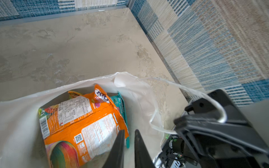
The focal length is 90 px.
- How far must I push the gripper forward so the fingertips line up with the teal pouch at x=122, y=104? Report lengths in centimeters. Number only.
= 13.8
